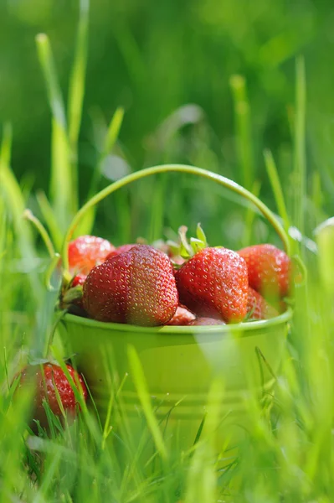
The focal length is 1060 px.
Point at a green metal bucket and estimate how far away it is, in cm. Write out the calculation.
Pixel: (180, 353)
Edges: (92, 199), (233, 443)
Apparent size = sqrt((233 - 92)**2 + (443 - 199)**2) = 282 px
Actual size ~ 11.9 cm
Depth = focal length * actual size / apparent size = 1060 * 11.9 / 282 = 44.7 cm
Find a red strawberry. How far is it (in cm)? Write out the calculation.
Pixel: (132, 288)
Edges: (83, 296), (174, 282)
Apparent size = sqrt((174 - 83)**2 + (296 - 282)**2) = 92 px
Actual size ~ 3.9 cm
Depth = focal length * actual size / apparent size = 1060 * 3.9 / 92 = 44.9 cm
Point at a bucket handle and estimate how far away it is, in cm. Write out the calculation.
Pixel: (174, 169)
Edges: (79, 210), (258, 198)
Apparent size = sqrt((258 - 79)**2 + (210 - 198)**2) = 179 px
Actual size ~ 8.0 cm
Depth = focal length * actual size / apparent size = 1060 * 8.0 / 179 = 47.4 cm
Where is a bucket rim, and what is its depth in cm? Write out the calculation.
Pixel: (180, 328)
Edges: (61, 321), (290, 318)
Apparent size = sqrt((290 - 61)**2 + (321 - 318)**2) = 229 px
Actual size ~ 9.6 cm
Depth = focal length * actual size / apparent size = 1060 * 9.6 / 229 = 44.4 cm
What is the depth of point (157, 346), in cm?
44.2
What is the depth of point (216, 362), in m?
0.444
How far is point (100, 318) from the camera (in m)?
0.457
